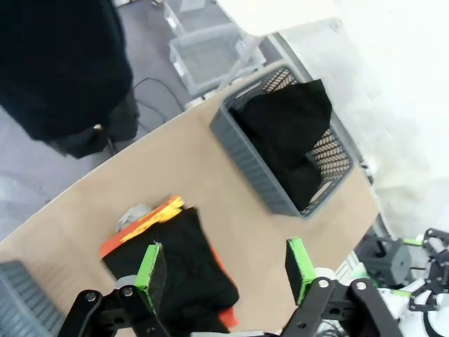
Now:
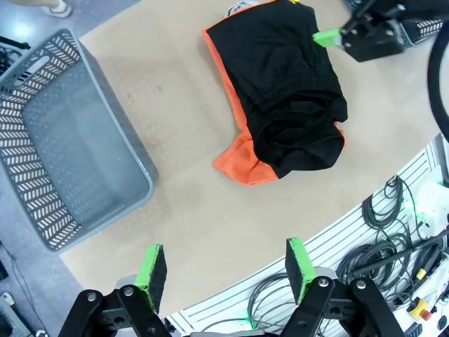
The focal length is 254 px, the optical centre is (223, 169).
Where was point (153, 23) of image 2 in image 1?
[59, 232]
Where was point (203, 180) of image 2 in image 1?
out of view
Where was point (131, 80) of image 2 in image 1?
[54, 285]
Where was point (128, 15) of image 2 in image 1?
[37, 222]
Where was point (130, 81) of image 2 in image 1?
[53, 286]
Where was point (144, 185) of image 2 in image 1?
out of view
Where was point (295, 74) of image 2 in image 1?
[180, 291]
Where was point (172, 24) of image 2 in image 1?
[75, 233]
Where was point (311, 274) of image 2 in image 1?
on the gripper
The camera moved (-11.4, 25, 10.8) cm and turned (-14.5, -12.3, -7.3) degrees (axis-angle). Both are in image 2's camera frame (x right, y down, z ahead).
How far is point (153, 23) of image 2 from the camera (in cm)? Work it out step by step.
Same point in image 1: (59, 232)
Lens distortion: too large to triangulate
Depth by eye ≈ 41.9 cm
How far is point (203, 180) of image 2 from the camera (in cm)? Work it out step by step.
Same point in image 1: out of view, so can't triangulate
Depth by eye ≈ 46.4 cm
